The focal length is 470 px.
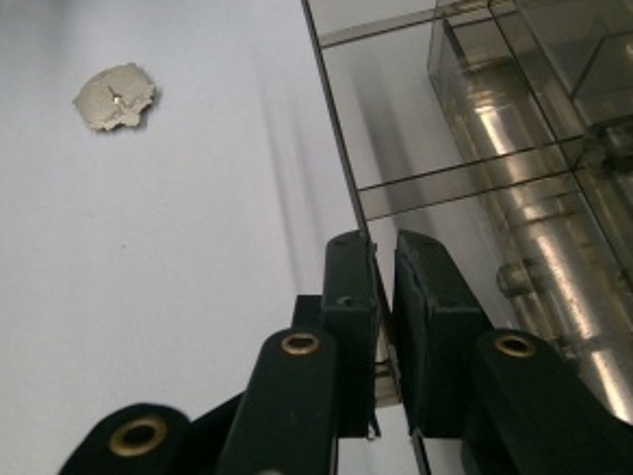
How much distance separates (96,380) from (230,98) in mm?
128

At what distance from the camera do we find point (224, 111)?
21.1 centimetres

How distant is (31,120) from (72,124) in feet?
0.07

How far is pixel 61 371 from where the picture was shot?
16.9cm

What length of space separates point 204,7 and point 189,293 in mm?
155

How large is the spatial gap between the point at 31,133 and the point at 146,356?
0.13 m

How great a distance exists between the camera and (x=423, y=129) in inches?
7.62

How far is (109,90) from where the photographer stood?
0.22m

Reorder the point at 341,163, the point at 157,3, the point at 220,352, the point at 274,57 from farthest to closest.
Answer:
1. the point at 157,3
2. the point at 274,57
3. the point at 341,163
4. the point at 220,352

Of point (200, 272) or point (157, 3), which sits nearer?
point (200, 272)

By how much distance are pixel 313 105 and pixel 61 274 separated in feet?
0.41

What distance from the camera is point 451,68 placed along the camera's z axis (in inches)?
7.22

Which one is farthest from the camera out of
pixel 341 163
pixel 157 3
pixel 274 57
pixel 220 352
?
pixel 157 3

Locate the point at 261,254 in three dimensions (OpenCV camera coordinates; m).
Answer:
(-0.021, 0.007, 0.178)

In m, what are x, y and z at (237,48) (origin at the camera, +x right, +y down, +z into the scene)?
(-0.038, -0.091, 0.227)

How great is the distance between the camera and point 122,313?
0.577 ft

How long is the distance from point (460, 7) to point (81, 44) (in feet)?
0.62

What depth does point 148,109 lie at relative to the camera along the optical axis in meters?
0.22

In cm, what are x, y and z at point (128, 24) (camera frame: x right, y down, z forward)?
(-9.7, -11.0, 24.4)

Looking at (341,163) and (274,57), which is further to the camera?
(274,57)

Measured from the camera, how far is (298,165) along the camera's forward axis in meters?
0.19

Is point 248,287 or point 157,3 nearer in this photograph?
point 248,287

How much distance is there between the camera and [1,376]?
0.17 meters
